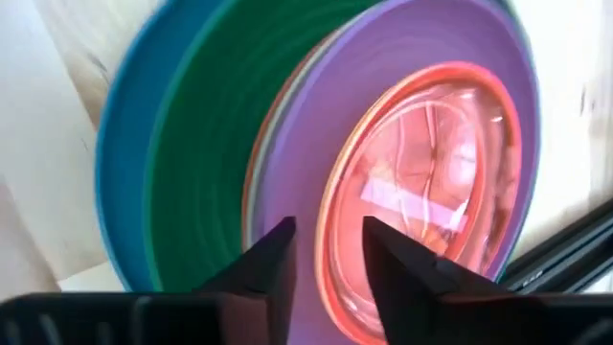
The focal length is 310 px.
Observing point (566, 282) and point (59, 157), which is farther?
point (566, 282)

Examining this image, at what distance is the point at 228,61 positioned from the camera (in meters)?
0.149

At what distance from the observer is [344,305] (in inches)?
5.61

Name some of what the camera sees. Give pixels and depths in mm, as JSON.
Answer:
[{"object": "smaller pink plate", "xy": [420, 192], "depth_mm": 161}]

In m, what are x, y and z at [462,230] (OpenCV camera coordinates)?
(0.092, 0.033, 0.181)

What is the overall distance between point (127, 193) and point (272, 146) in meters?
0.088

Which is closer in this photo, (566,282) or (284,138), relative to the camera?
(284,138)

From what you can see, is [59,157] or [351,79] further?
[59,157]

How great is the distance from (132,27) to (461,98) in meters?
0.165

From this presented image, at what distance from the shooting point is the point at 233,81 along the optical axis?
0.151 m

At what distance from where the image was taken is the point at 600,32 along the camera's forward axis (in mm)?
296

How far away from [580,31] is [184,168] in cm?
36.5

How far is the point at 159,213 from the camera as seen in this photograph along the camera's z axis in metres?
0.147

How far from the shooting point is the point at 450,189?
0.168m

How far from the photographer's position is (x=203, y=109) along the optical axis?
0.480ft

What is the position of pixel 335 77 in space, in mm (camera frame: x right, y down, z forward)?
(12, -37, 119)

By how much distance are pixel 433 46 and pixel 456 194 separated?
0.261ft

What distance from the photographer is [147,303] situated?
0.111 ft
